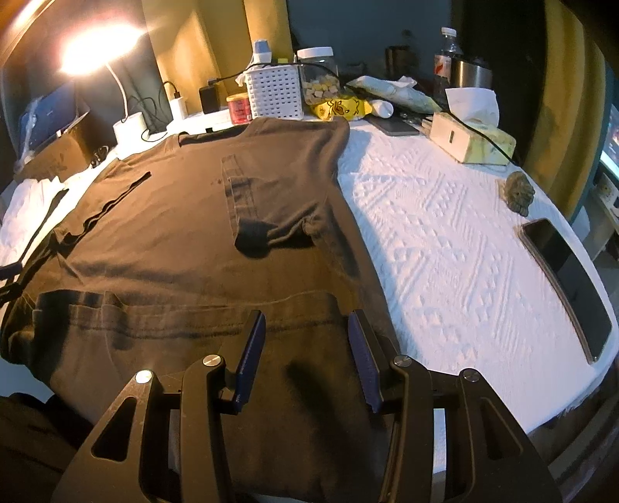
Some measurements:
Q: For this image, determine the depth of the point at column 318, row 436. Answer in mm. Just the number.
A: 95
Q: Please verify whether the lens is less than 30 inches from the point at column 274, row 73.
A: Yes.
